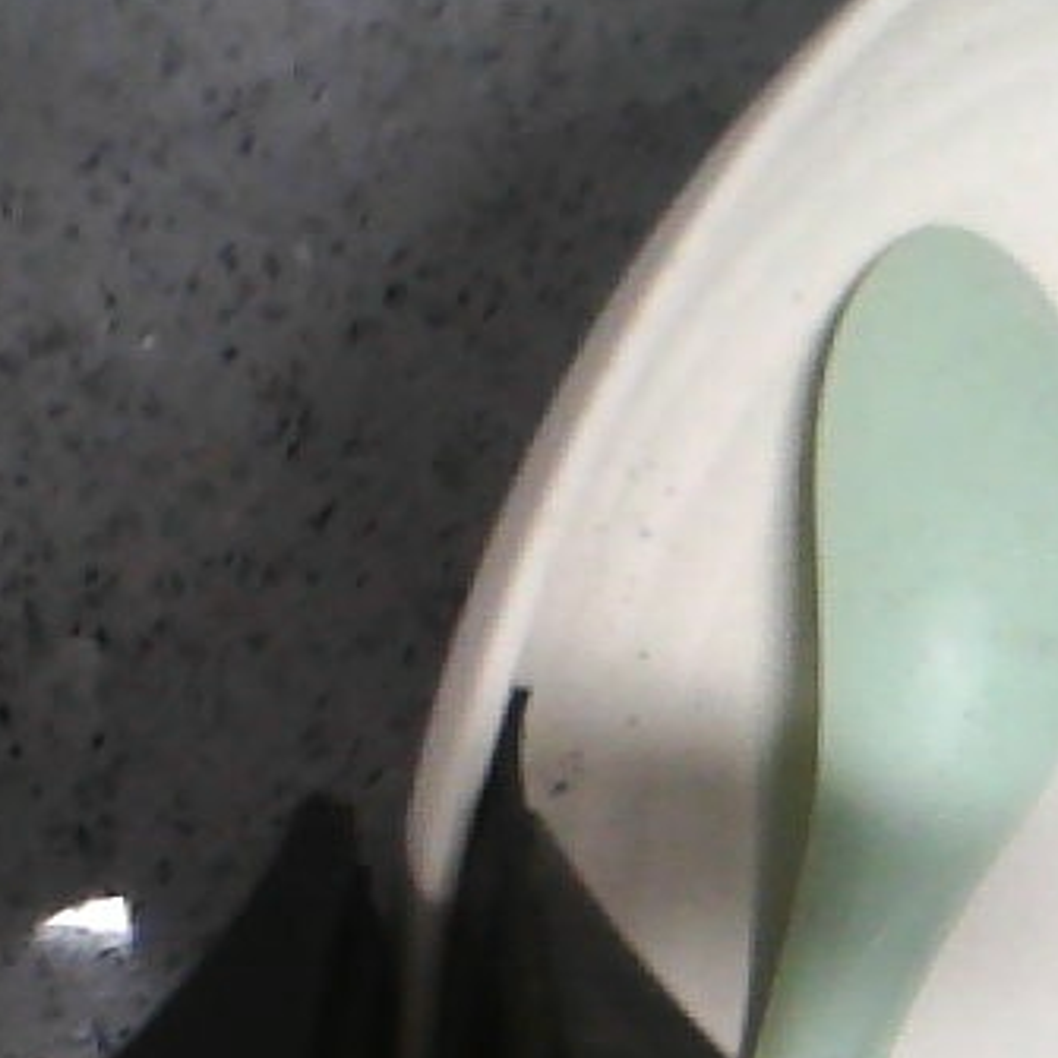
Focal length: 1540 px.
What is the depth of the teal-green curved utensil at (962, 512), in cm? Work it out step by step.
True size: about 8.9 cm
Edges: (914, 993), (990, 245)
Size in the image = sqrt((990 - 914)^2 + (993 - 245)^2) = 752 px
Depth = focal length * true size / size in the image = 1540 * 8.9 / 752 = 18.2 cm
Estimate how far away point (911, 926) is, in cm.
18.6
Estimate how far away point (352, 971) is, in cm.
10.4
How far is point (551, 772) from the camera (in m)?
0.155
